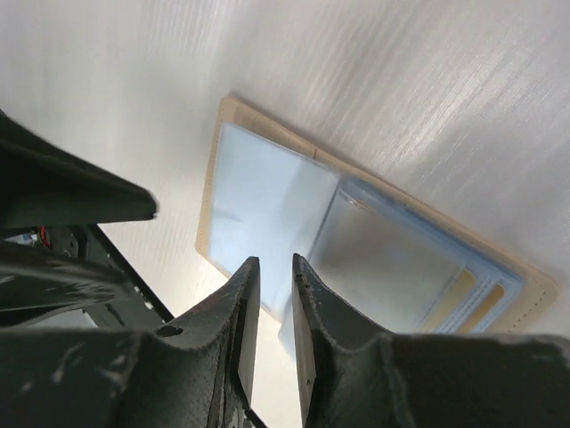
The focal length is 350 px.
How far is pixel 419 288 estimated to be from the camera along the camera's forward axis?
13.5cm

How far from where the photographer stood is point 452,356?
0.107 feet

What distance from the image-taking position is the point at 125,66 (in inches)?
8.58

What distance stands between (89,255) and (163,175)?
0.173m

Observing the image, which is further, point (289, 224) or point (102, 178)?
point (289, 224)

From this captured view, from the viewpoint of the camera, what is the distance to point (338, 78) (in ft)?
0.454

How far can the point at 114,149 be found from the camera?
0.256 m

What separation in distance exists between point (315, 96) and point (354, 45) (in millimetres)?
25

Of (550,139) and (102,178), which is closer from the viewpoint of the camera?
(550,139)

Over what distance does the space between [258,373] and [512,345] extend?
0.226m

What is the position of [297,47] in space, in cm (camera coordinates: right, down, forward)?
(0.5, -7.1, 14.5)

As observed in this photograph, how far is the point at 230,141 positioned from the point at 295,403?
167mm

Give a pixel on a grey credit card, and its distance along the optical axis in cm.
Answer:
[392,258], 13.9 cm

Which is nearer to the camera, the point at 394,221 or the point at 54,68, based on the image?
the point at 394,221

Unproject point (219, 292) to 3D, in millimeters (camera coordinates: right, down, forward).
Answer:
(-19, 22, 102)

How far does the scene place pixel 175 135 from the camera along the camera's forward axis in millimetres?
209

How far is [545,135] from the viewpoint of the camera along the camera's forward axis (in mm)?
105

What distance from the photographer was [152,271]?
0.918 feet
